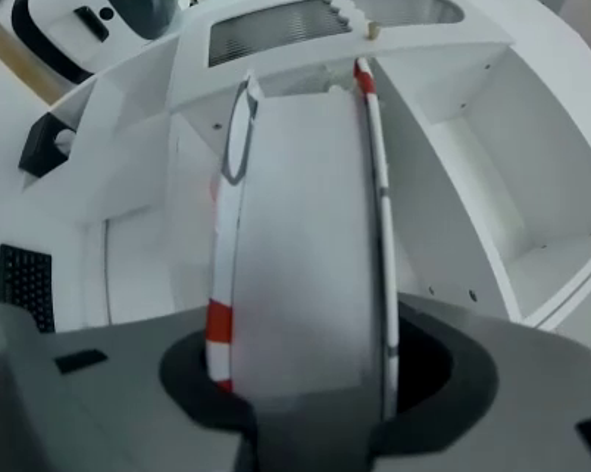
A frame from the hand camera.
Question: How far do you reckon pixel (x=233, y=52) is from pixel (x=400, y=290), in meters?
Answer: 0.516 meters

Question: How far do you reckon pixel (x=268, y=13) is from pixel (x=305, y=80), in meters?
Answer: 0.214 meters

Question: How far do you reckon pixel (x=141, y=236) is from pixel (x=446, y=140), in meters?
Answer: 0.793 meters

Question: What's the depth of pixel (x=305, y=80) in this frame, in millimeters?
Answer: 266 millimeters

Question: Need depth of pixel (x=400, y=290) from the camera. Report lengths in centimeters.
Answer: 39.9 centimeters

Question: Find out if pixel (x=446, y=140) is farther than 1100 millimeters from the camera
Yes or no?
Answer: no

